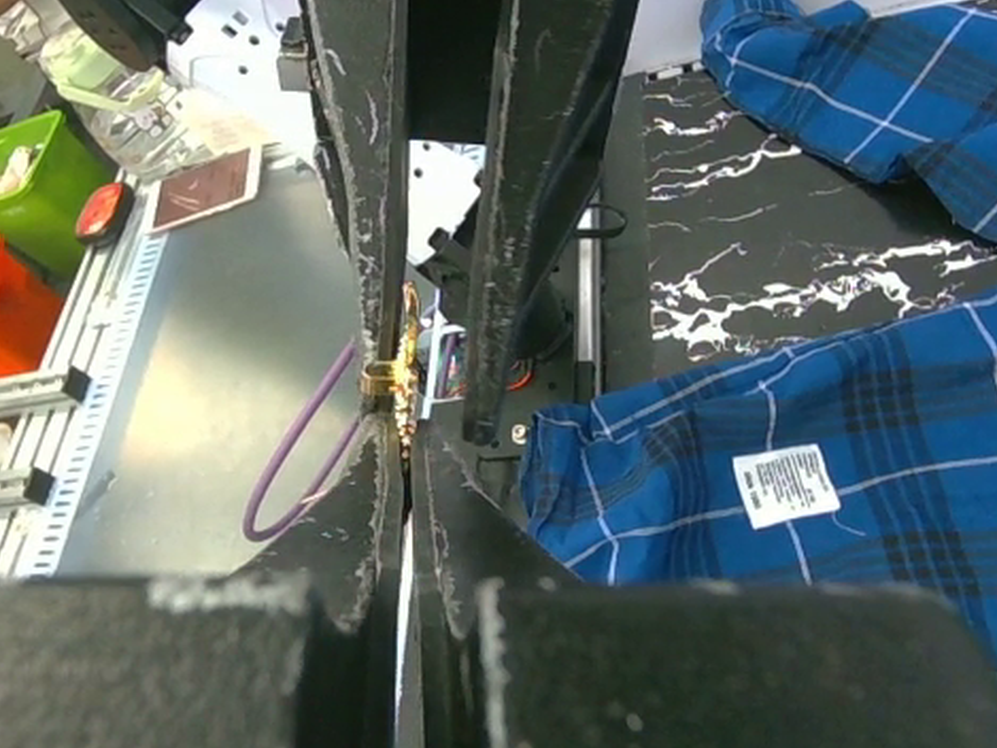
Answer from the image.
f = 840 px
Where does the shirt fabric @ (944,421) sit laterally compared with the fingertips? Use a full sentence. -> With respect to the gripper tips, the lateral displacement of the shirt fabric @ (944,421) is 29.8 centimeters to the right.
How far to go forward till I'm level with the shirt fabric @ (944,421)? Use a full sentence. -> Projected onto the approach axis, the distance from the fingertips to the shirt fabric @ (944,421) comes to 17.3 centimeters.
